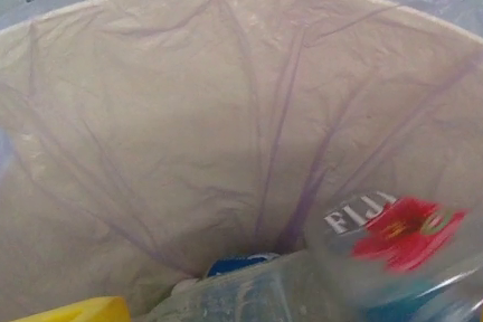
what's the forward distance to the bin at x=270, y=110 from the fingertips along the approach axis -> Roughly 15.2 cm ahead of the tips.
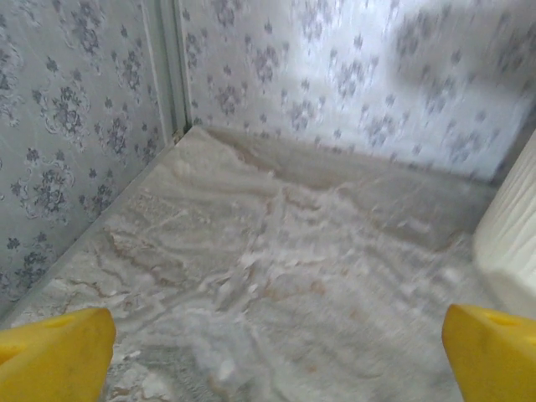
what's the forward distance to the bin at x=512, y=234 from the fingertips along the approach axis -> Roughly 17.8 cm ahead of the tips.
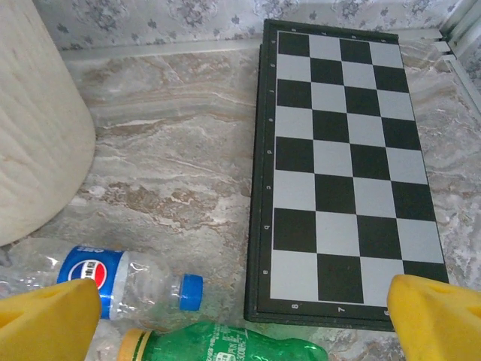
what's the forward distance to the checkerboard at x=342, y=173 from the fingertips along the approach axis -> Roughly 20.1 cm ahead of the tips.
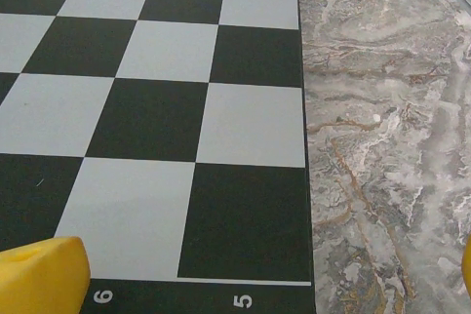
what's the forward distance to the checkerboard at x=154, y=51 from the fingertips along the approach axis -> Roughly 9.8 cm ahead of the tips.
